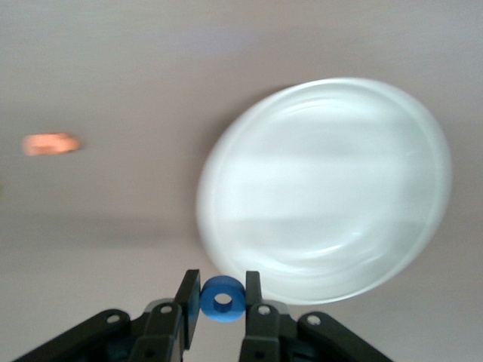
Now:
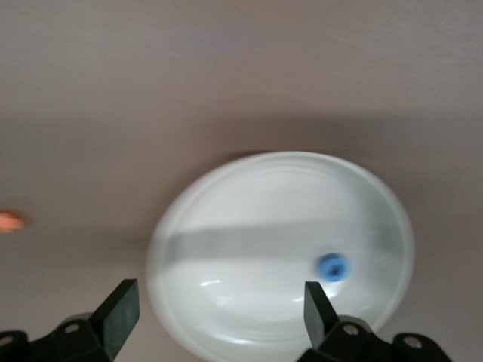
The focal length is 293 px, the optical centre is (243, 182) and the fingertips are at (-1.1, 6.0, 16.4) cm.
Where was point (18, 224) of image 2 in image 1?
[72, 145]
